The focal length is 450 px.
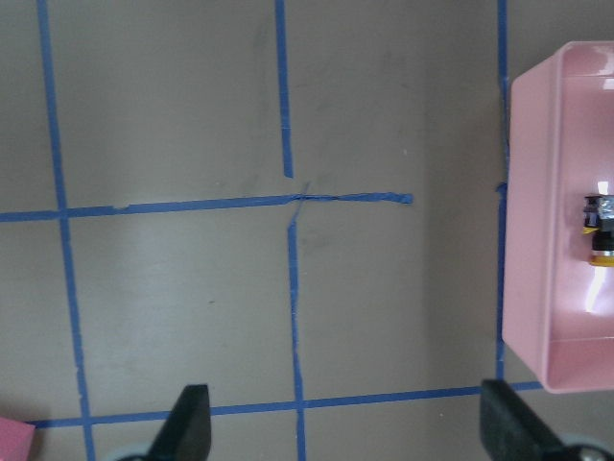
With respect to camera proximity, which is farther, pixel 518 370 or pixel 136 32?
pixel 518 370

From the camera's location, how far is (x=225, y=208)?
48.3 cm

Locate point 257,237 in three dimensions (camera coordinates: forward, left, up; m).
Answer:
(0.489, 0.056, -0.006)

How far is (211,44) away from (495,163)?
330 mm

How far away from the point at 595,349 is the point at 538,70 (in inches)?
12.38

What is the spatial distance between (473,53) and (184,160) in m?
0.329

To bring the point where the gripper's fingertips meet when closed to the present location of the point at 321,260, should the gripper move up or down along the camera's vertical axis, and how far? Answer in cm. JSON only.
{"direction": "up", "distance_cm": 2.6}

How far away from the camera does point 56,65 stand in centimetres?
45.7

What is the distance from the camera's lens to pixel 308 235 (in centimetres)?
49.1

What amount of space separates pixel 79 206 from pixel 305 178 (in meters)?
0.244

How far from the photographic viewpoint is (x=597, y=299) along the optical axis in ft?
1.687

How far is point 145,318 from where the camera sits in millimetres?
494

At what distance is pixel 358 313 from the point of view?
19.86 inches

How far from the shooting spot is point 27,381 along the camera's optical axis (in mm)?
497

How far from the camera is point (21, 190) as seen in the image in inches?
18.53

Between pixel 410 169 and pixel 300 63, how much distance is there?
0.162 m

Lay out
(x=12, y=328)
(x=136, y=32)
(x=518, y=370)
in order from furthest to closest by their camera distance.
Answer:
(x=518, y=370), (x=12, y=328), (x=136, y=32)

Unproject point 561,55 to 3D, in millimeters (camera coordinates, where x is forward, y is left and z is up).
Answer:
(382, -218, 152)

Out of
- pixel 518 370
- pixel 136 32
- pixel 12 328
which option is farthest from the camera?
pixel 518 370

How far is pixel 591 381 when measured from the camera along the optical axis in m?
0.433

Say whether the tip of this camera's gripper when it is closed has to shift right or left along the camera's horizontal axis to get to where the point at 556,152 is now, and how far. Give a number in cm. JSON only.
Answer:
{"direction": "right", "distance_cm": 20.8}

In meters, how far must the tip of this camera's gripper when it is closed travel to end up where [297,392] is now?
0.375

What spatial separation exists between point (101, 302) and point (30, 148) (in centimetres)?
17.8

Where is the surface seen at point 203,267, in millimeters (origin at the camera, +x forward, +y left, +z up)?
(490, 115, -39)

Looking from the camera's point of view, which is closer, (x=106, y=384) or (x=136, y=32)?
(x=136, y=32)

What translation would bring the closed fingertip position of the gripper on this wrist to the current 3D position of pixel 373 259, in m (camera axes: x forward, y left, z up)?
(0.337, -0.061, 0.027)
